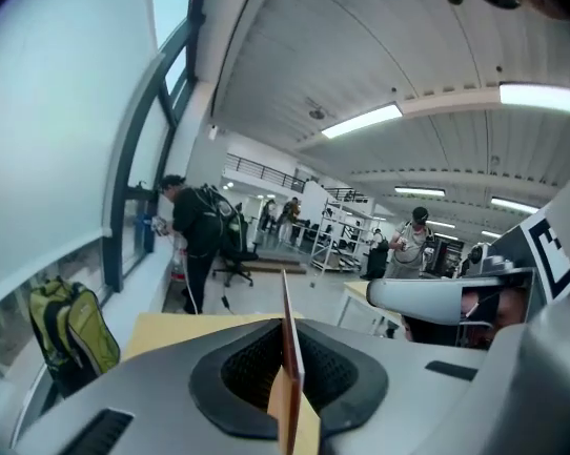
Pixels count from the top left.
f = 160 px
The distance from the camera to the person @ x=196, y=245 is 125 cm.
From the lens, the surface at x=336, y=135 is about 212 cm away.
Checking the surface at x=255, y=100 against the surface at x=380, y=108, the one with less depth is the surface at x=380, y=108.
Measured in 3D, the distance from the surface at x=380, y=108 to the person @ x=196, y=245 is 225 cm.
